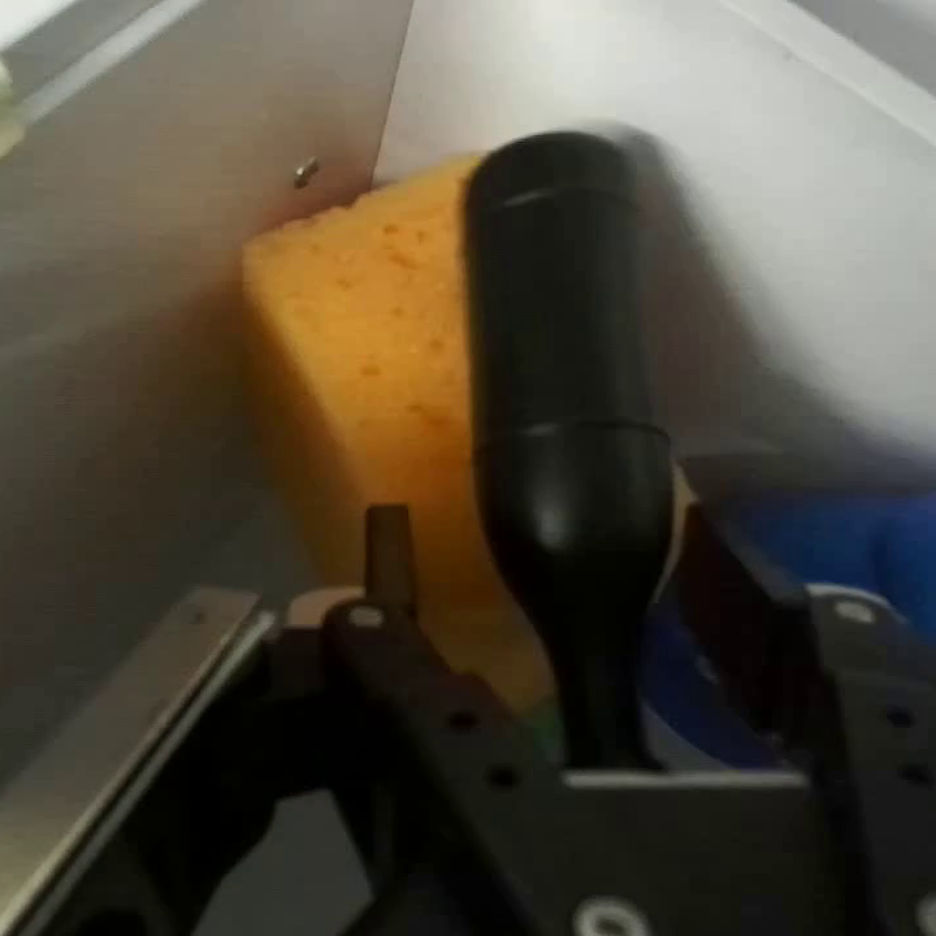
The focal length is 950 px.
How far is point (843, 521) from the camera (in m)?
0.182
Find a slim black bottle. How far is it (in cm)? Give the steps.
Location: (564, 311)
Edge pixels: (474, 457), (673, 447)
Size in pixels = √((673 − 474)² + (457 − 447)²) = 199 px
Physical size ≈ 3.3 cm
Distance from the camera = focal length × physical size ÷ size in pixels = 950 × 3.3 ÷ 199 = 15.8 cm
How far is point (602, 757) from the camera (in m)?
0.139
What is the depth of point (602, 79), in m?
0.178
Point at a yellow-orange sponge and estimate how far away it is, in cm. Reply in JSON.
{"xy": [369, 338], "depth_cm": 18.3}
